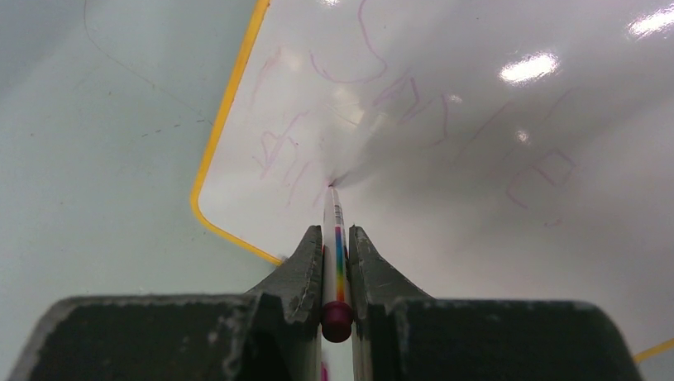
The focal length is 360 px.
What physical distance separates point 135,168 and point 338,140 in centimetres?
18.4

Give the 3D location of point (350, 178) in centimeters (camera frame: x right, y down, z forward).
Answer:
(0.8, -0.7, 22.1)

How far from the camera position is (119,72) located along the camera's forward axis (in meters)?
0.297

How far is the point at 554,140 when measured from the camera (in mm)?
185

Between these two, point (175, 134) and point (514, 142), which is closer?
point (514, 142)

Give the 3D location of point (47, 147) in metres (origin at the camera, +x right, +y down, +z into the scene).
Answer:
(-0.226, -0.034, 0.276)

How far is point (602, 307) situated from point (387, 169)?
0.630ft

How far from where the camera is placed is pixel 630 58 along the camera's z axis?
159mm

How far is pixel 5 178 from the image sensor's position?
0.876 feet

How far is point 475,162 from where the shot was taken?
199 millimetres

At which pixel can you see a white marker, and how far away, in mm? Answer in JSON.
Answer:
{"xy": [334, 234], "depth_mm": 131}

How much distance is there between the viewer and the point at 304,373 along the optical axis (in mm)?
69

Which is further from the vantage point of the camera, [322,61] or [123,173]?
[123,173]

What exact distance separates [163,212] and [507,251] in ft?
0.853

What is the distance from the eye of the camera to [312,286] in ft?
0.286

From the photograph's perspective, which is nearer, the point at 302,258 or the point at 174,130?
the point at 302,258

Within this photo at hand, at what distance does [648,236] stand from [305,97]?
0.219 metres

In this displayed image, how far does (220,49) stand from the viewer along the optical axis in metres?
0.318
